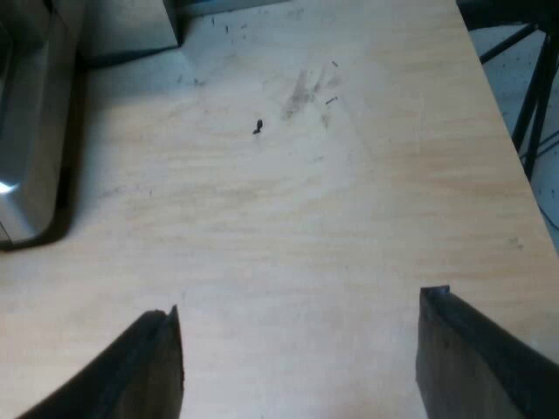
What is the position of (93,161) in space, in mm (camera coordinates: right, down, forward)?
(-136, -41, 378)

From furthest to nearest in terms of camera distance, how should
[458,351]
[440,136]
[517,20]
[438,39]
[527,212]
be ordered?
[517,20], [438,39], [440,136], [527,212], [458,351]

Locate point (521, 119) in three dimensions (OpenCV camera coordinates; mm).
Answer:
(481, -206, 1106)

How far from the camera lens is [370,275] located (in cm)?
30.3

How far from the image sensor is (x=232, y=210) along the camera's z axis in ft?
1.116

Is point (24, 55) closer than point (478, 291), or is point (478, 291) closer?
point (478, 291)

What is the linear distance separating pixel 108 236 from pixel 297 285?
0.128 metres

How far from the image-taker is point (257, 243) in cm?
32.4

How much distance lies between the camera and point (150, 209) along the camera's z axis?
34.9 cm

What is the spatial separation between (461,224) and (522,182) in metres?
0.049

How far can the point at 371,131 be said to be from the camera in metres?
0.360

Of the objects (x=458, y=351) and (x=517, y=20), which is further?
(x=517, y=20)

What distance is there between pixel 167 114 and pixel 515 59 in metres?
1.363

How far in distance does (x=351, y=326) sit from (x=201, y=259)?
9.9 centimetres

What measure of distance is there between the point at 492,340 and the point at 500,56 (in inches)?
62.81

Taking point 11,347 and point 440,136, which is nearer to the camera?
point 11,347

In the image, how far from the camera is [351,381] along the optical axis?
27.3 cm

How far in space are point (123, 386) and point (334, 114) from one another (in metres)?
0.312

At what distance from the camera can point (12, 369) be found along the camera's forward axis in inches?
11.87

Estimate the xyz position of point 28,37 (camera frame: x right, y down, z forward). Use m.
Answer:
(-0.178, -0.125, 0.370)

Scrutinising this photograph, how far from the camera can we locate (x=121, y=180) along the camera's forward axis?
366 millimetres

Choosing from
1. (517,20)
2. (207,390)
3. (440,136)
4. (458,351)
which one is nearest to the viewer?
(458,351)

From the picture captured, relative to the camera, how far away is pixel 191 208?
345mm
